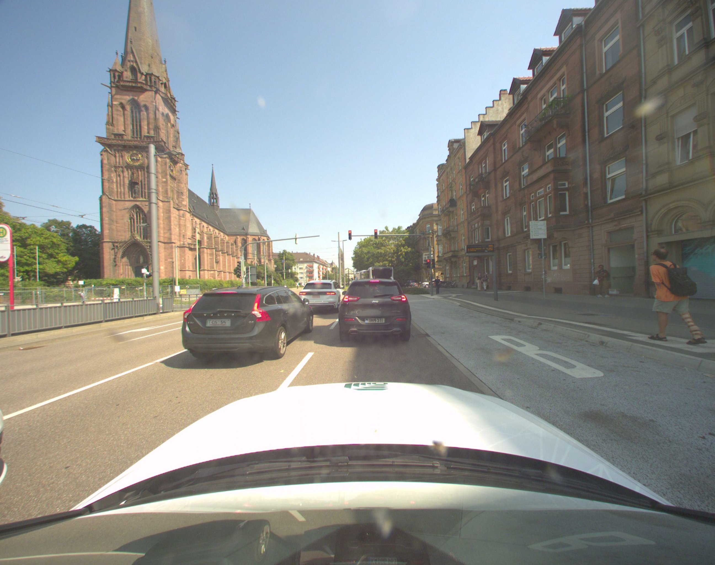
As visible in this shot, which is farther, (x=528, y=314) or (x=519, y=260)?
(x=519, y=260)

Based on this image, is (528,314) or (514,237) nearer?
(528,314)

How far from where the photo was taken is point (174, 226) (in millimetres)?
63650

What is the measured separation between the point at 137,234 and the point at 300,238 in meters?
55.3

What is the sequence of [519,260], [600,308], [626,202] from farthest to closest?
[519,260], [626,202], [600,308]

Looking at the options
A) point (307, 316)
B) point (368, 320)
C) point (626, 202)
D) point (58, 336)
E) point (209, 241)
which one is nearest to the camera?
point (368, 320)

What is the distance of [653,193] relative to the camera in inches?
482

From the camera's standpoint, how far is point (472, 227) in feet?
100

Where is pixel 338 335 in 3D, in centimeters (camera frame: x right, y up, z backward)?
(-71, -155, -775)

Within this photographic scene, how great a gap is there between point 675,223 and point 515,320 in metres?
10.6

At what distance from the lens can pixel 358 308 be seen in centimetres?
634

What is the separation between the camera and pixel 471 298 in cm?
1695

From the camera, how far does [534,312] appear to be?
33.4ft

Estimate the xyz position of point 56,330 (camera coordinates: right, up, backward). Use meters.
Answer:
(-10.58, -1.69, -9.23)

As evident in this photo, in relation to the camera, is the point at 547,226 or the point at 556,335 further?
the point at 547,226

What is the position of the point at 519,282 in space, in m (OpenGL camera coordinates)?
(13.90, -0.09, -23.66)

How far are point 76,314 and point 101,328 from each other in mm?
957

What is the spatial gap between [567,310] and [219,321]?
489 inches

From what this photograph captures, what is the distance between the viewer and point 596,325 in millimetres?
6746

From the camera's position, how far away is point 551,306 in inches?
473

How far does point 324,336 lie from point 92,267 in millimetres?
85119

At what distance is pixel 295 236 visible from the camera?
23843 millimetres

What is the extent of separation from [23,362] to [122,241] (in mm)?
65763
